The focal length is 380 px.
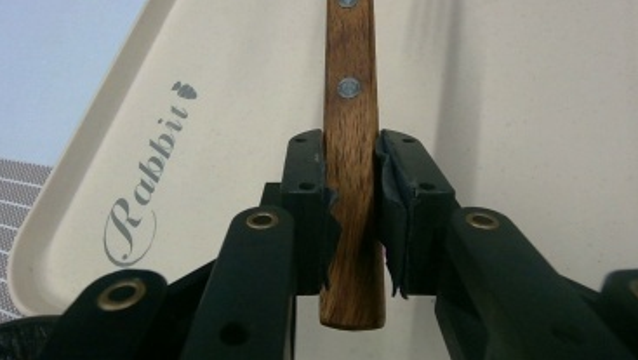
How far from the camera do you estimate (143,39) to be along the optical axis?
23.3 cm

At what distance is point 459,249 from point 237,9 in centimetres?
20.8

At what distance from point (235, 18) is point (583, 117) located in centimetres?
18.6

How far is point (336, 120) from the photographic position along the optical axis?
113mm

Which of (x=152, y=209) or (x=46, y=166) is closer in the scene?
(x=152, y=209)

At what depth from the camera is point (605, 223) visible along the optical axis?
4.85 inches

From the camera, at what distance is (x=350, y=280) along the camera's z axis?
9.5 cm

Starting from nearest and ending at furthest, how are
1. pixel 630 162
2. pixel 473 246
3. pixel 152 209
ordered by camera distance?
pixel 473 246
pixel 630 162
pixel 152 209

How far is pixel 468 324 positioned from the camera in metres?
0.072

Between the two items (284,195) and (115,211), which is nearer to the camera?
(284,195)

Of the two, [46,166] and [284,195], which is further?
[46,166]

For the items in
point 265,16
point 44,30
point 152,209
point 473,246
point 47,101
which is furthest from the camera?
point 44,30

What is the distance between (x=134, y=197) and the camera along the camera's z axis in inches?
7.44

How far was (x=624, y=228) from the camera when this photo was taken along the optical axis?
0.396 feet

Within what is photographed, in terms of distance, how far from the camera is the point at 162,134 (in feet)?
0.660

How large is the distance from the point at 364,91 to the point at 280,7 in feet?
0.420

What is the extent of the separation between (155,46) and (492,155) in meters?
0.205

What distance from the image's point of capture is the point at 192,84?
211 millimetres

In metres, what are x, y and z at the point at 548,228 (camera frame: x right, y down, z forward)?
(0.079, 0.017, 0.128)

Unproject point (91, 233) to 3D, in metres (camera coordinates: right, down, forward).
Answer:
(-0.112, 0.027, 0.187)

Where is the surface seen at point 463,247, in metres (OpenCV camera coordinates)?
(0.027, 0.013, 0.069)

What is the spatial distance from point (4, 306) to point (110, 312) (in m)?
0.183

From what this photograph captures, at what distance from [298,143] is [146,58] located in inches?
6.69
